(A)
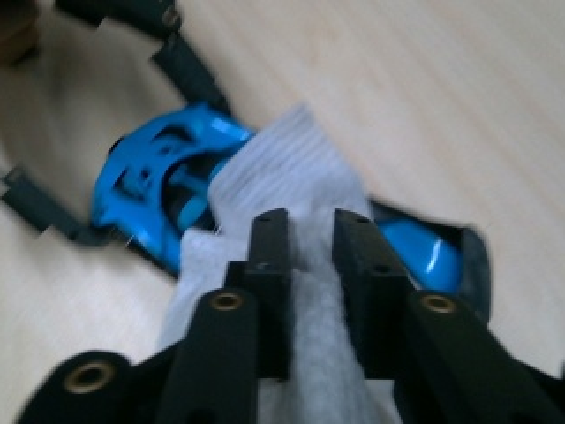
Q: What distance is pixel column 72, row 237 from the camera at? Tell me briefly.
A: The camera is 13.3 centimetres from pixel column 72, row 237.
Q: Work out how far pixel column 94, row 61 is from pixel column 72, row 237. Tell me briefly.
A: I'd say 10.6 centimetres.
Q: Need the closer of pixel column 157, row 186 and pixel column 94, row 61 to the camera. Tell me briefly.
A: Closer: pixel column 157, row 186
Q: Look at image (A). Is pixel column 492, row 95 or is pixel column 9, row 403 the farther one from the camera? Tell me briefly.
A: Looks like pixel column 492, row 95.
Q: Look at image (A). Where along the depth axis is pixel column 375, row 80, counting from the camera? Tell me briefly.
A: 19.5 centimetres or so.
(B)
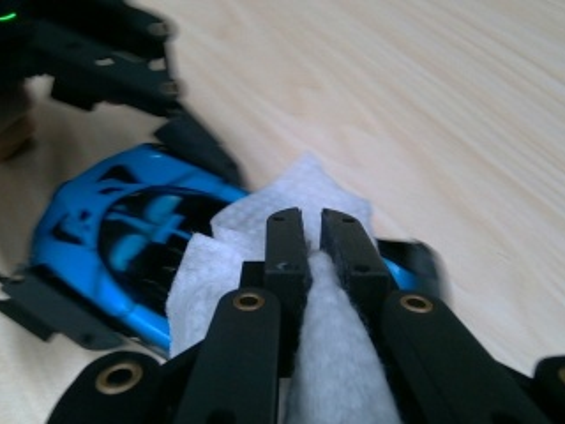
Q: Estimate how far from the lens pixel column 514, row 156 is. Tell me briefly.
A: Maybe 18.4 centimetres.
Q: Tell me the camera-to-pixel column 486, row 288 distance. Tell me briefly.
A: It's 14.9 centimetres away.
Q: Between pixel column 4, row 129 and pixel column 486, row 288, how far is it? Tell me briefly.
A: It comes to 21.0 centimetres.
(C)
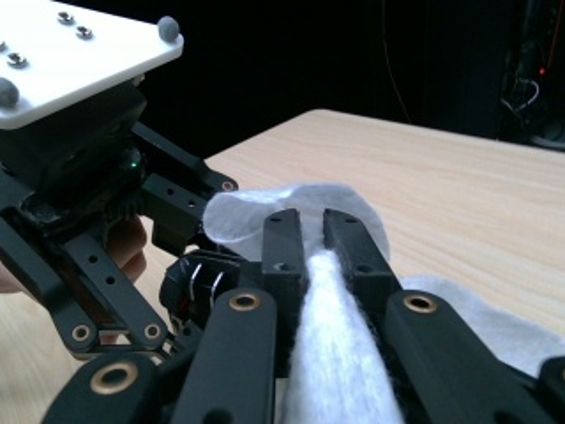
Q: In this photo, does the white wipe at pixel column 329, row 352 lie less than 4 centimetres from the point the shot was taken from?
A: Nope.
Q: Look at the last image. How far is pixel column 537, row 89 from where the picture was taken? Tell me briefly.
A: Around 155.1 centimetres.
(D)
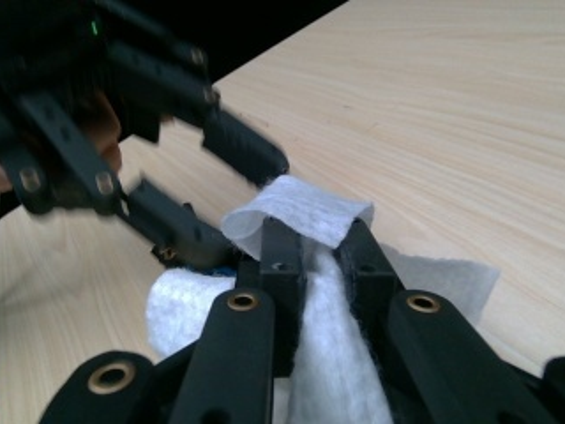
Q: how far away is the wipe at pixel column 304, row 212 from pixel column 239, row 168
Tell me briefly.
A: They're about 7.5 centimetres apart.
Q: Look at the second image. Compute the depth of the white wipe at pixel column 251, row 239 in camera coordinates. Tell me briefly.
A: The camera is 11.0 centimetres from the white wipe at pixel column 251, row 239.
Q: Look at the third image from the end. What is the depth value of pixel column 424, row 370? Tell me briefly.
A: Pixel column 424, row 370 sits about 5.5 centimetres away.
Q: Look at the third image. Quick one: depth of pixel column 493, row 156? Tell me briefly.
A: Pixel column 493, row 156 sits about 46.1 centimetres away.
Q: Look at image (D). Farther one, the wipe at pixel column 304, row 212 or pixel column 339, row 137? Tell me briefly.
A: Pixel column 339, row 137.
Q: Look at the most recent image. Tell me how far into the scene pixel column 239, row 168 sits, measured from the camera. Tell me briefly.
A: Pixel column 239, row 168 sits about 17.0 centimetres away.
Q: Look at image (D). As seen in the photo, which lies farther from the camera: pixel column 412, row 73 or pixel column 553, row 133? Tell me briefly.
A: Probably pixel column 412, row 73.
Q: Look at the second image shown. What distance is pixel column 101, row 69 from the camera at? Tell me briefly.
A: Depth: 12.1 centimetres.
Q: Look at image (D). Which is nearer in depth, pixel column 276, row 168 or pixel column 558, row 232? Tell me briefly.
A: It looks like pixel column 276, row 168 is nearer.
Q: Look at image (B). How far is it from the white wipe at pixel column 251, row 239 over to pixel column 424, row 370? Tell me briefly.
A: It comes to 6.3 centimetres.
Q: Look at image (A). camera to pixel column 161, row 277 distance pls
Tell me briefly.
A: It's about 15.2 centimetres away.
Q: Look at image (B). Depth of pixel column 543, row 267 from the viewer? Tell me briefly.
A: I'd estimate 15.4 centimetres.
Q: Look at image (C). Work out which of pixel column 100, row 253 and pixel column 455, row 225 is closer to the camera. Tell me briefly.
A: The closer one is pixel column 100, row 253.
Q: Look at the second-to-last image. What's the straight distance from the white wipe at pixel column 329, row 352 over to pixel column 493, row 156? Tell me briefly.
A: I get 47.1 centimetres.
